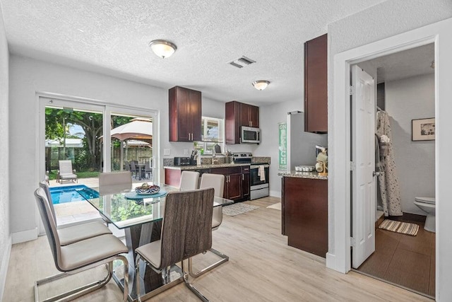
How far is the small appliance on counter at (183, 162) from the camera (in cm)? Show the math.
Endpoints: (173, 161), (191, 161)
True span ≈ 36.3 cm
Span in the image = 191 - 173 = 18 px
Focal length ≈ 220 px
Depth = focal length * true span / span in the image = 220 * 36.3 / 18 = 443.7 cm
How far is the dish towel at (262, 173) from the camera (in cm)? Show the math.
Endpoints: (260, 165), (262, 181)
True span ≈ 40.6 cm
Span in the image = sqrt((262 - 260)^2 + (181 - 165)^2) = 16 px
Depth = focal length * true span / span in the image = 220 * 40.6 / 16 = 558.2 cm
